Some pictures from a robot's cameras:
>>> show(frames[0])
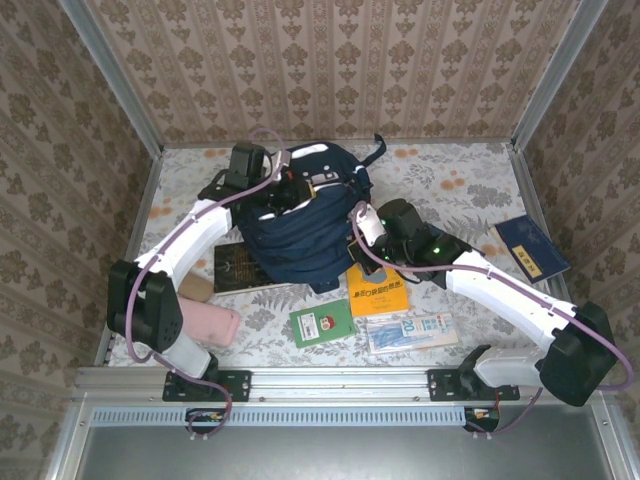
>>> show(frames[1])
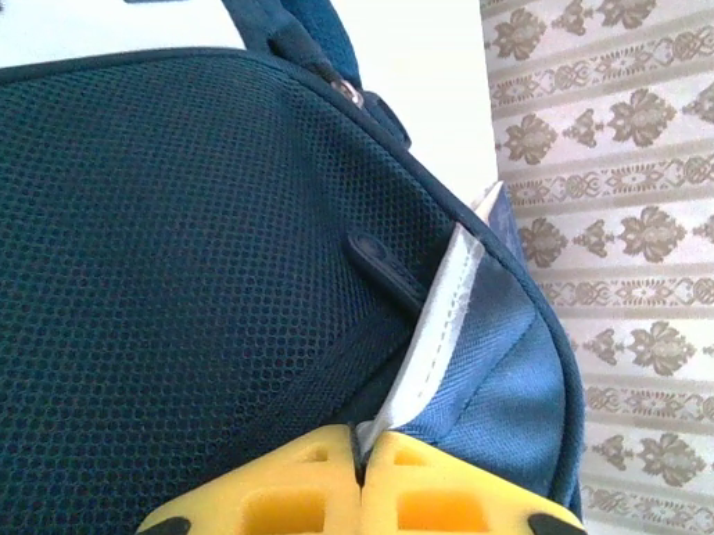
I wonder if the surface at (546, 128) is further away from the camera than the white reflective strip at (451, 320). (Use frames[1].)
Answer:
Yes.
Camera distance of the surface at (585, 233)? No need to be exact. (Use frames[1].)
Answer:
70 centimeters.
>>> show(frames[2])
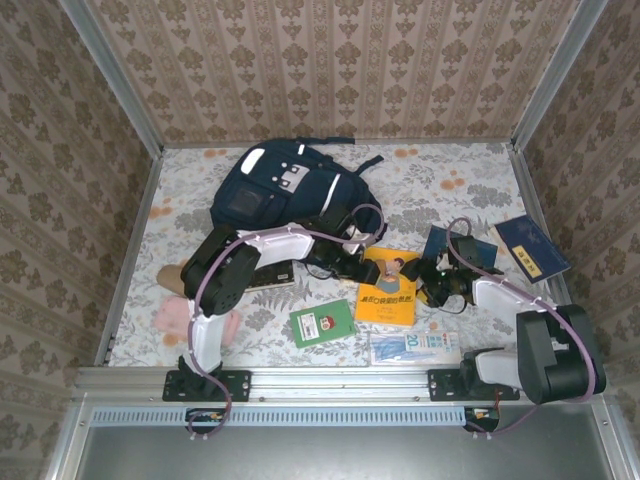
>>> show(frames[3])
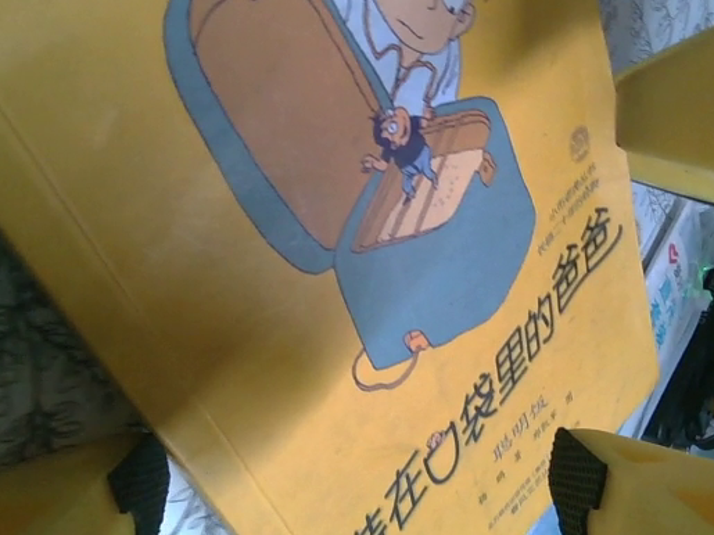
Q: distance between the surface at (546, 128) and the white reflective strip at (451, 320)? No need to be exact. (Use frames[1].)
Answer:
68 centimeters.
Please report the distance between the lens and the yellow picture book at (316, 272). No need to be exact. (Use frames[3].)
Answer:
10 centimeters.
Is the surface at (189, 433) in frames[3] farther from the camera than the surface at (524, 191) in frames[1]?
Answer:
No.
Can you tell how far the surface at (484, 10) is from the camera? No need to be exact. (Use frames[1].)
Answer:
75 centimeters.
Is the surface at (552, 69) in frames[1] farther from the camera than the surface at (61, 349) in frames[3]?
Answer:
Yes.
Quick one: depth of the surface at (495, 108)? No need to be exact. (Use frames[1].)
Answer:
75 centimeters.
